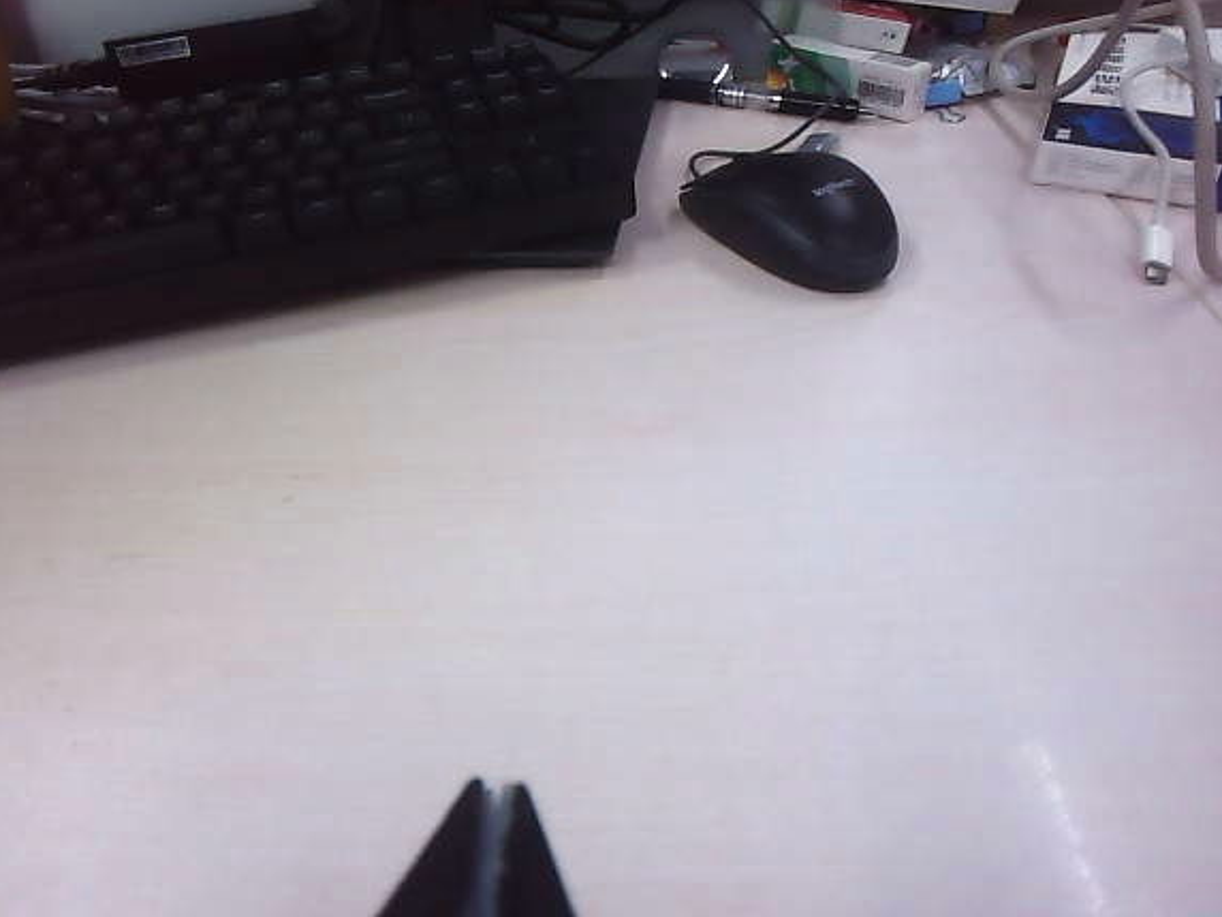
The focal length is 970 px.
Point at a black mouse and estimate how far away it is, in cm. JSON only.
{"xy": [797, 216], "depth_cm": 39.1}
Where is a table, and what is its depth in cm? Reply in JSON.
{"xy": [594, 576], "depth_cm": 27.9}
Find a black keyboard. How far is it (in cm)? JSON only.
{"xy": [242, 180], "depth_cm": 40.4}
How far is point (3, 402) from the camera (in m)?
0.358
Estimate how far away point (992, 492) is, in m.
0.300
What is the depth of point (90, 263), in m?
0.366
